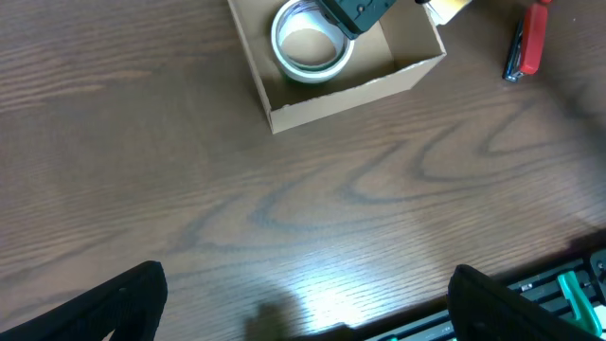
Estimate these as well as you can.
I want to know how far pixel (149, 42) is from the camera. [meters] 0.396m.
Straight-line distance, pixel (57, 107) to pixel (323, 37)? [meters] 0.350m.
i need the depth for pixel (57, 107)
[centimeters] 38.1cm.
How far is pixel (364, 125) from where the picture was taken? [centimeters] 39.9cm.
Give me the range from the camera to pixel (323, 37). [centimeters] 40.9cm.
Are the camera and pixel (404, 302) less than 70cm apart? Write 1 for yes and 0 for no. 1
